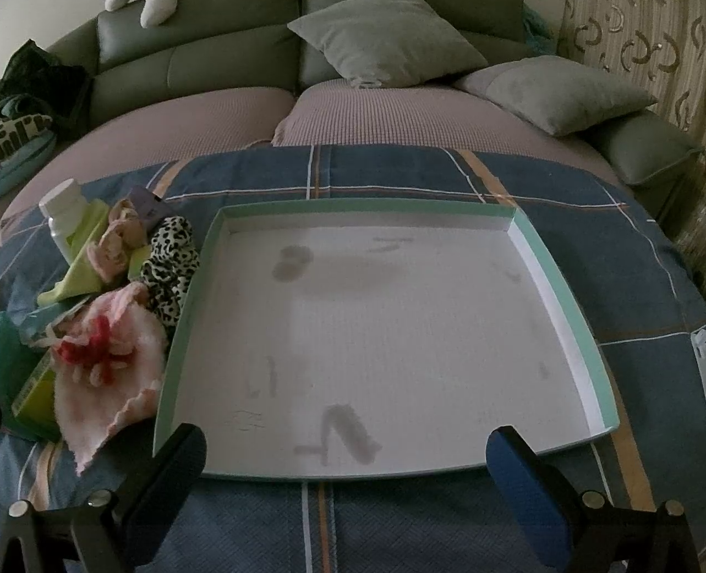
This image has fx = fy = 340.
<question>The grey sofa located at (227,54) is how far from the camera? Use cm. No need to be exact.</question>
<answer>Maybe 82cm.</answer>
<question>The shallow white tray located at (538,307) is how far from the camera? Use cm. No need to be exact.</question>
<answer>Maybe 26cm.</answer>
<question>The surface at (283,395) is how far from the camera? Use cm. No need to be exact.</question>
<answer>Maybe 20cm.</answer>
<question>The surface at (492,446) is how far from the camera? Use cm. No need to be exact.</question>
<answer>Maybe 9cm.</answer>
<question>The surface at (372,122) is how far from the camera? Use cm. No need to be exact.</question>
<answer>Maybe 57cm.</answer>
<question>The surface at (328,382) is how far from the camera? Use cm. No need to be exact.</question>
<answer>Maybe 21cm.</answer>
